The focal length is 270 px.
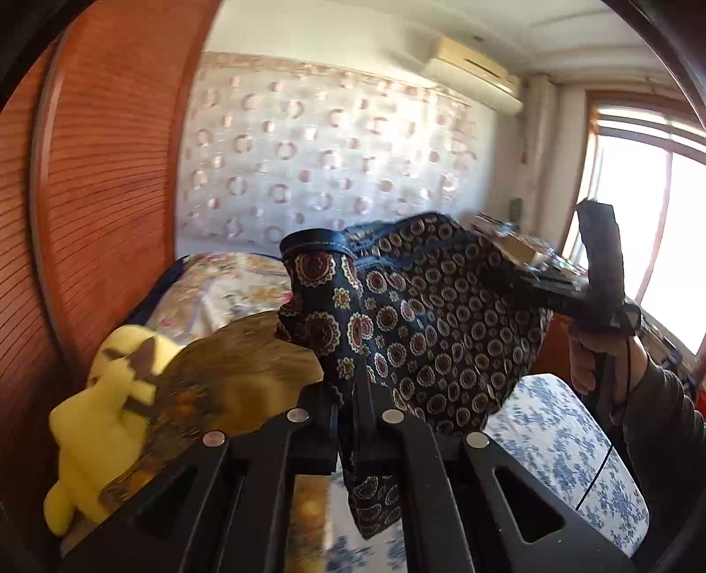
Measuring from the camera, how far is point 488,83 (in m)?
1.305

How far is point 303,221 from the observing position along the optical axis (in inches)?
73.70

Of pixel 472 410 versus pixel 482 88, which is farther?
pixel 482 88

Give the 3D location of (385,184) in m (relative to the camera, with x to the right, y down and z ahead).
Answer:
(0.284, -0.806, 1.837)

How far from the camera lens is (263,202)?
1762mm

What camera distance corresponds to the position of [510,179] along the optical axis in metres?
1.902

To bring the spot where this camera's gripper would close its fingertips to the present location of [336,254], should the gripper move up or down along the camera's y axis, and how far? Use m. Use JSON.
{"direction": "up", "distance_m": 0.052}

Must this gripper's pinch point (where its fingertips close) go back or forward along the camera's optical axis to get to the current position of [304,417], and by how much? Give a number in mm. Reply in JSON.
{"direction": "back", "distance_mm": 52}

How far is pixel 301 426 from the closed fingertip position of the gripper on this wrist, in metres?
0.058

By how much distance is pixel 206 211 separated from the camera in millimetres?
1712

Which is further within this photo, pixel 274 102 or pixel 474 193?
pixel 474 193

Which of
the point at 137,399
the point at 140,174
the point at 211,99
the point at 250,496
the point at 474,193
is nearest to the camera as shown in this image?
the point at 250,496

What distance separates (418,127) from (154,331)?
6.507 ft

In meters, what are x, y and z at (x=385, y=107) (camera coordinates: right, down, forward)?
(0.274, -1.330, 1.566)

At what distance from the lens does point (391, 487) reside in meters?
0.102

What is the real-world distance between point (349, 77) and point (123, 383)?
202.8 centimetres

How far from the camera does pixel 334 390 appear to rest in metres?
0.096

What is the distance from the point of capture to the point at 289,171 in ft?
5.559

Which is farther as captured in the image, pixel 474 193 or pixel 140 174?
pixel 474 193

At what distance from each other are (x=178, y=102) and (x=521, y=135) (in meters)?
2.496

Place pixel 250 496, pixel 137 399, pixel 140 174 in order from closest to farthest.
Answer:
pixel 250 496
pixel 137 399
pixel 140 174

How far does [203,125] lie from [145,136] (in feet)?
3.788

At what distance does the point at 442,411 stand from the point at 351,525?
15.4 centimetres

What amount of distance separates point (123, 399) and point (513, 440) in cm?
54.8

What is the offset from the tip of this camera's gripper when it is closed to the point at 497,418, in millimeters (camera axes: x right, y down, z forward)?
(220, 143, 193)

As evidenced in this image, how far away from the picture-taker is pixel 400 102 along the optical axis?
5.099 ft

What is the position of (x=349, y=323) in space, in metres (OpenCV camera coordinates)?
(0.001, 0.010, 0.106)
